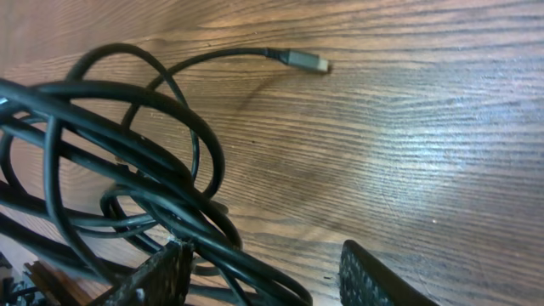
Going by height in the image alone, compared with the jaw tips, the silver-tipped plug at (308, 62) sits higher.
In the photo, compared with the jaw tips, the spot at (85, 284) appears lower.
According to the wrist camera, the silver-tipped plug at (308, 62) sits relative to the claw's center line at 1.8 inches up.
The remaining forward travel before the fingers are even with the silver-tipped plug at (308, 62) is 5.5 inches.
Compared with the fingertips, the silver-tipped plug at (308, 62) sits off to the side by 1.1 inches right.
